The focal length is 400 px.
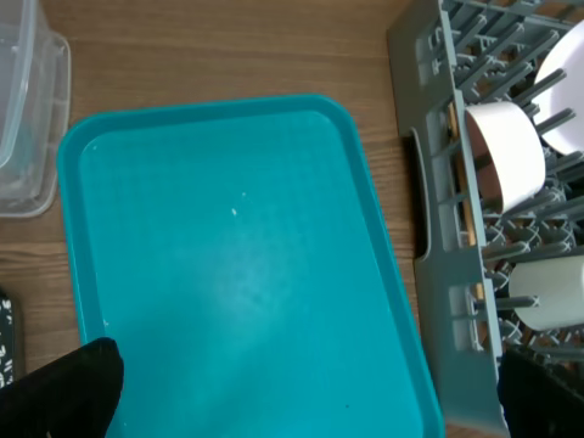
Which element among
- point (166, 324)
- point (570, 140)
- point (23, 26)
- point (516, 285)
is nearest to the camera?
point (23, 26)

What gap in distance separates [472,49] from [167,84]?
0.405 metres

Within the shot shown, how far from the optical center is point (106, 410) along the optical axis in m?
0.091

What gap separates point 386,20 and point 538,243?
1.150 feet

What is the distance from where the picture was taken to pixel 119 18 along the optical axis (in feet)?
1.425

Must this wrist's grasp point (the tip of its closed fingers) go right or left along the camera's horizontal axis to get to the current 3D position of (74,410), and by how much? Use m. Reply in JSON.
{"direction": "left", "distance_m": 0.047}

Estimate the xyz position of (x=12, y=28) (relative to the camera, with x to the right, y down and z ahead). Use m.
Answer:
(-0.264, -0.180, 0.385)

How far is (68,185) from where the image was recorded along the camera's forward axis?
0.366 m

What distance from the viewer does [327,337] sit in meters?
0.396

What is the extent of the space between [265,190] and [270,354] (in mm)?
165

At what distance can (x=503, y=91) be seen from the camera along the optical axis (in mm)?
472

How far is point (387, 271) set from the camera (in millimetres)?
423

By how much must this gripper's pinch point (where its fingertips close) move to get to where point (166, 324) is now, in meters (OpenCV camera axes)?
(-0.118, 0.062, 0.270)

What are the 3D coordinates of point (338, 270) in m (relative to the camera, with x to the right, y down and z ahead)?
(0.050, 0.055, 0.417)

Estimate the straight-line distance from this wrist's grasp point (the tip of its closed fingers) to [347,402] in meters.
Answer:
0.328

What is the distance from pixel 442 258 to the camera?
1.307ft

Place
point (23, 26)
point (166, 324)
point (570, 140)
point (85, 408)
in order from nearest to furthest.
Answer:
point (85, 408), point (23, 26), point (166, 324), point (570, 140)

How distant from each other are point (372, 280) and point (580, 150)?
29.3 cm

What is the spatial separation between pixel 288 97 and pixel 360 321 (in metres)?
0.255

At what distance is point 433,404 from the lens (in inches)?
15.35

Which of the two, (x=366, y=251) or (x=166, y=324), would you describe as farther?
(x=366, y=251)

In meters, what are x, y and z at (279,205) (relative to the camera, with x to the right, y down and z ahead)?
(-0.013, -0.015, 0.420)

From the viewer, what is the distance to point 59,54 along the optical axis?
0.400 metres

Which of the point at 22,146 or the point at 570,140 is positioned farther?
the point at 570,140

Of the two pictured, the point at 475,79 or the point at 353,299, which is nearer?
the point at 353,299

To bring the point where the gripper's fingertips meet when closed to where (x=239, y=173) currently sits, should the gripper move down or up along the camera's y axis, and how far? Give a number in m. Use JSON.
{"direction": "up", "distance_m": 0.082}

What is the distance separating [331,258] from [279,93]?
0.199 m
